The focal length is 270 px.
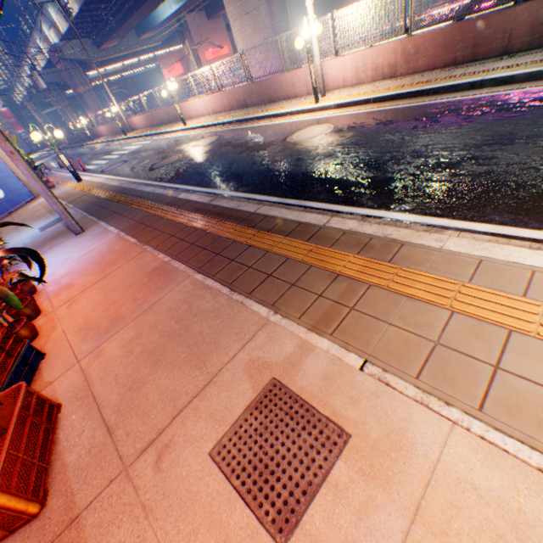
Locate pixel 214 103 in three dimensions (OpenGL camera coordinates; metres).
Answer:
(-3.35, 9.81, -15.89)

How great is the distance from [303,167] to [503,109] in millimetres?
3925

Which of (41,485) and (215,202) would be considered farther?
(215,202)

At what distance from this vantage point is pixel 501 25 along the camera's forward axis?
273 inches

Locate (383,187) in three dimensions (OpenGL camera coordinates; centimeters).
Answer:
(176, 133, -429)

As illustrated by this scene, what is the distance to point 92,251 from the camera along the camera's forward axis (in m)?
5.22

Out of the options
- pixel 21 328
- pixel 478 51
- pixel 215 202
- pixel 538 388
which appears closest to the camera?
pixel 538 388

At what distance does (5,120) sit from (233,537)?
9086 cm

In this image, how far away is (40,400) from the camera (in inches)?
91.1

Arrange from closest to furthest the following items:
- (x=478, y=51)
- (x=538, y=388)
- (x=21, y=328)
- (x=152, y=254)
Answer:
1. (x=538, y=388)
2. (x=21, y=328)
3. (x=152, y=254)
4. (x=478, y=51)

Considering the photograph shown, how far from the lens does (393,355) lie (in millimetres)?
1953

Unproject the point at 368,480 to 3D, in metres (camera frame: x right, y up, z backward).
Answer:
(0.52, -1.13, -1.47)

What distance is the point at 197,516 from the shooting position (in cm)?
157

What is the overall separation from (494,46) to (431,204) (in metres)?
7.40

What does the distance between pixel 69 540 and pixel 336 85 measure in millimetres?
13166

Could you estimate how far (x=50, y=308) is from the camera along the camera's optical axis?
3971 mm

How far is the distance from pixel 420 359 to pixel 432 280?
31.6 inches

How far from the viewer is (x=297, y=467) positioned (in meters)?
1.60

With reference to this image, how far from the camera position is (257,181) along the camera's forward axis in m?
6.12

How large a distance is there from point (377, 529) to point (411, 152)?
5410 mm

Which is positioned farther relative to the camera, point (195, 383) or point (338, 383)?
point (195, 383)

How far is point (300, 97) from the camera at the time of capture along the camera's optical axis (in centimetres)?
1189

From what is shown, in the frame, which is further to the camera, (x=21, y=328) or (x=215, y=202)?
(x=215, y=202)
